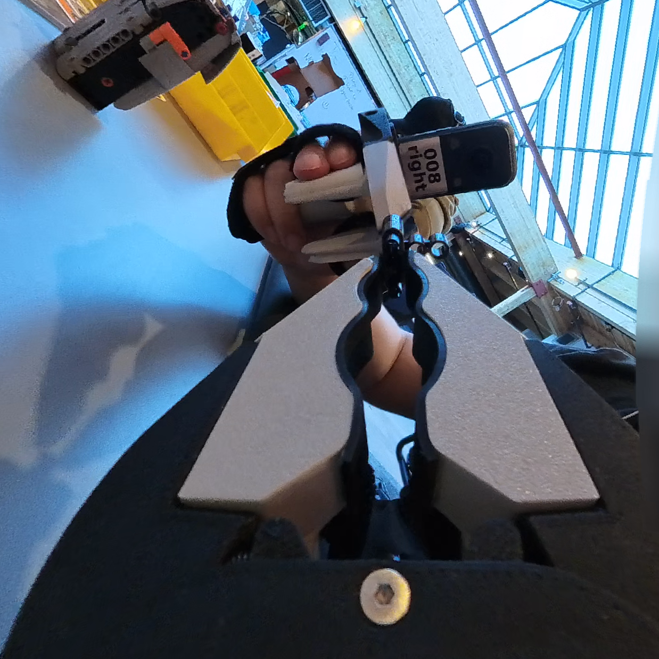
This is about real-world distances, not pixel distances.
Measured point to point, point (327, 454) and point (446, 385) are 0.026 m apart.
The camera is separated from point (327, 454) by 0.073 m.
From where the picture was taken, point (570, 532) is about 0.057 m away.
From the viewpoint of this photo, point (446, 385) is 0.082 m away.
